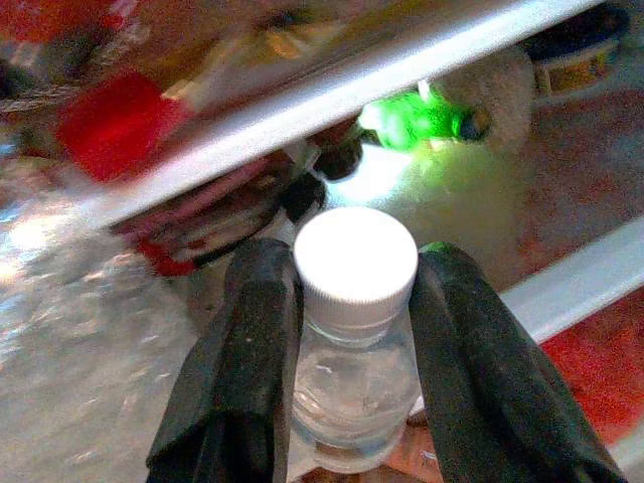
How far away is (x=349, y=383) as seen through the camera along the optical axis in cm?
10.9

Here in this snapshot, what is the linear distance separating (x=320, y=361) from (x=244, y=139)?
67 millimetres

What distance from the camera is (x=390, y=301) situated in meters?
0.088

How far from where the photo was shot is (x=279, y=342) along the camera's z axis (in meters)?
0.064

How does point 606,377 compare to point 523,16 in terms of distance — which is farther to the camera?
point 606,377

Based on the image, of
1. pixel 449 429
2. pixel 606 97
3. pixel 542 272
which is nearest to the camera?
pixel 449 429

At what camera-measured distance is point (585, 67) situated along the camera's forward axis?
1.312 ft

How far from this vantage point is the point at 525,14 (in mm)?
138

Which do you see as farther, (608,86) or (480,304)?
(608,86)

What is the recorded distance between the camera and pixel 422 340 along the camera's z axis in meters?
0.086

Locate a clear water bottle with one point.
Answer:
[352, 372]

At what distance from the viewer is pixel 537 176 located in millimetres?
389

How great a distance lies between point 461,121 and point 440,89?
1.57 inches

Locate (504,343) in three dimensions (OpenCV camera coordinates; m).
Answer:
(0.027, 0.016, 0.063)

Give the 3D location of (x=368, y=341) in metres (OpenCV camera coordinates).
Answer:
(0.010, 0.024, 0.099)

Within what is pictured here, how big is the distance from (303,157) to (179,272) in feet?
0.575

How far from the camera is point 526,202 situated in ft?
1.252

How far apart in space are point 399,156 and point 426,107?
0.060 metres
